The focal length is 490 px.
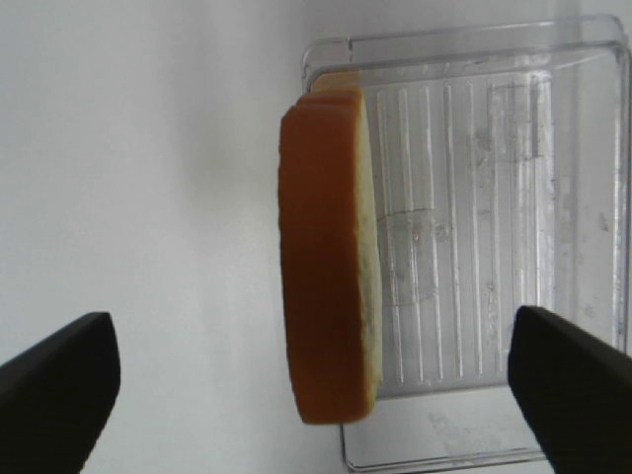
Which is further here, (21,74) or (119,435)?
(119,435)

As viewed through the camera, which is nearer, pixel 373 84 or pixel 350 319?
pixel 350 319

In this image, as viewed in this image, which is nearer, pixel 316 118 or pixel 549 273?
pixel 316 118

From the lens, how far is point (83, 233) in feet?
0.826

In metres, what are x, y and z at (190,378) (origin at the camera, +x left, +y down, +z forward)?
(0.068, 0.090, 0.269)

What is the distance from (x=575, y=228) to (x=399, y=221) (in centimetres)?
9.5

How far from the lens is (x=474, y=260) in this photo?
10.39 inches

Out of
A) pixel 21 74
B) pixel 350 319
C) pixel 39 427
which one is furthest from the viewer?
pixel 21 74

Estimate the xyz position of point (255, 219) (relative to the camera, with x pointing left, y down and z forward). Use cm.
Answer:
(3.1, 0.2, 25.5)

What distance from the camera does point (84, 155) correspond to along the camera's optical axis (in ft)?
0.803

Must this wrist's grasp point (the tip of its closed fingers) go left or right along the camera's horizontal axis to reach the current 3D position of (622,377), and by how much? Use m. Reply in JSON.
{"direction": "right", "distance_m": 0.053}

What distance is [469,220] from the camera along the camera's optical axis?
0.260 metres

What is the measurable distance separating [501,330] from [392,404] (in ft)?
0.242

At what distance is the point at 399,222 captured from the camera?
0.258m

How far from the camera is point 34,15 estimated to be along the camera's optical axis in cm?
23.2

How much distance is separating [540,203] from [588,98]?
0.058m

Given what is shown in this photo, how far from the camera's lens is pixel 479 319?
0.270 meters

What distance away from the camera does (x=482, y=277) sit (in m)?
0.266

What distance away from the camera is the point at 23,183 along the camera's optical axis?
0.806ft

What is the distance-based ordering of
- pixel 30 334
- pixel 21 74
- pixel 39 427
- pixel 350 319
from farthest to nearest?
1. pixel 30 334
2. pixel 21 74
3. pixel 350 319
4. pixel 39 427

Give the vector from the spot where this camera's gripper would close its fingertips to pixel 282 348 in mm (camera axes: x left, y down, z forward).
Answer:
(17, 41, 148)

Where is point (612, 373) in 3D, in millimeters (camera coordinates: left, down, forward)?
(-52, 28, 86)

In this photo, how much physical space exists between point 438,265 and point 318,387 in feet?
0.506

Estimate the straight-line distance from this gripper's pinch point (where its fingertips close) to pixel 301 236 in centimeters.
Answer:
2.7

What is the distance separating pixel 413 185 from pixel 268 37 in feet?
0.342

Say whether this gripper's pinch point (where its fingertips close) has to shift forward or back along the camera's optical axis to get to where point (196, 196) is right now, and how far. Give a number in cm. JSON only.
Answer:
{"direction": "forward", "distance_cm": 13.0}

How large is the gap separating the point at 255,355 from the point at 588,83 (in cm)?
22.5
